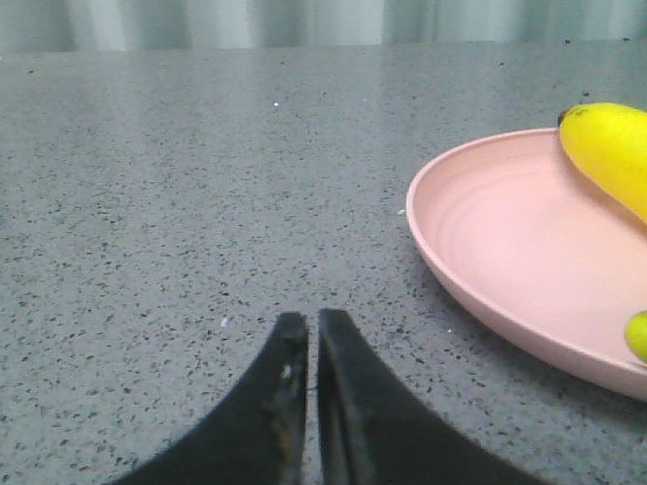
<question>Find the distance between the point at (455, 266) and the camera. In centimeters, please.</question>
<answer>Approx. 25 centimeters.</answer>
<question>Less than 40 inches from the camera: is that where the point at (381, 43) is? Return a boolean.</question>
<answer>True</answer>
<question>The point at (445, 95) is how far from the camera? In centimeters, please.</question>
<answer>Approx. 48 centimeters.</answer>
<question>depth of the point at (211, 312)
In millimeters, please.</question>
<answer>Approx. 230 millimeters.</answer>
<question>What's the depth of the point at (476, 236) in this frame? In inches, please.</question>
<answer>Approx. 11 inches.</answer>
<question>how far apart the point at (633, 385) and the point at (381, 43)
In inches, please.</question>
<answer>Approx. 21 inches.</answer>
